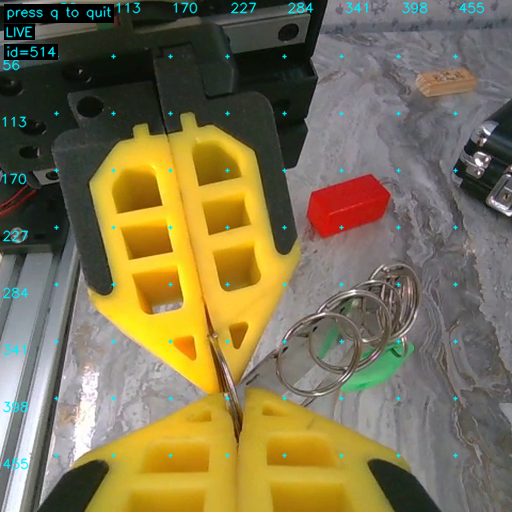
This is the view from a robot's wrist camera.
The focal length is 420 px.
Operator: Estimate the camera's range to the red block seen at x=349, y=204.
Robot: approximately 33.4 centimeters
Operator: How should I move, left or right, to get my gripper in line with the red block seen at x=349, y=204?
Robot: right
